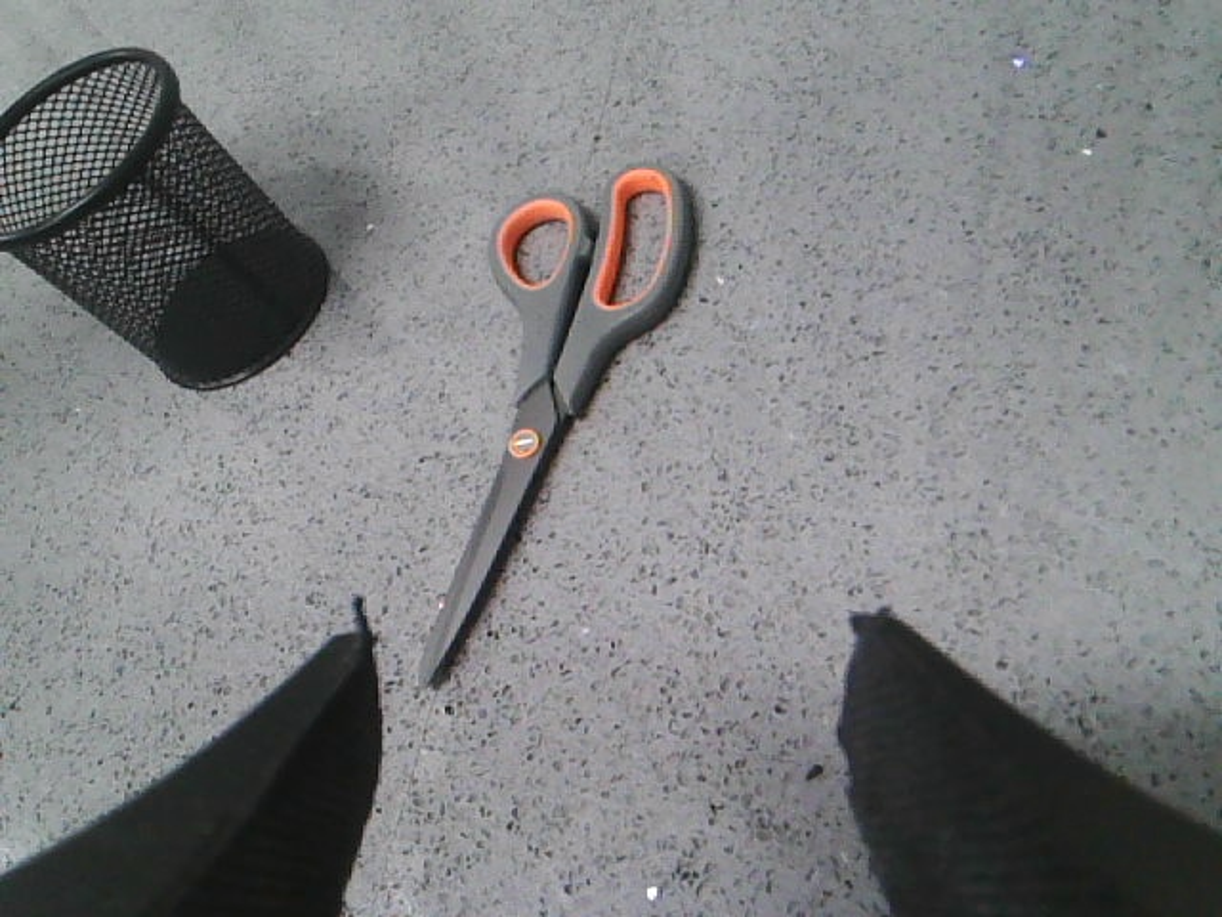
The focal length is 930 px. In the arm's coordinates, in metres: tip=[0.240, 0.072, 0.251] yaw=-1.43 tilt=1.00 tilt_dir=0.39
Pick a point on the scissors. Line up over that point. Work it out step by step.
Scissors: pixel (575, 319)
Spot straight below the gripper: (830, 865)
Offset right in the image ≈ -0.056 m
Offset up in the image ≈ 0.175 m
Image right, in the arm's axes = (cos(yaw), sin(yaw)) = (cos(-1.43), sin(-1.43)) = (0.140, -0.990)
Image up, in the arm's axes = (-sin(yaw), cos(yaw)) = (0.990, 0.140)
Move = offset right · image right + offset up · image up = -0.056 · (0.140, -0.990) + 0.175 · (0.990, 0.140) = (0.165, 0.080) m
Target = tip + move = (0.240, 0.072) + (0.165, 0.080) = (0.405, 0.152) m
Distance to move = √(0.165² + 0.080²) = 0.183 m
Lined up already (within 0.02 m)? 0.183 ≥ 0.02, so no
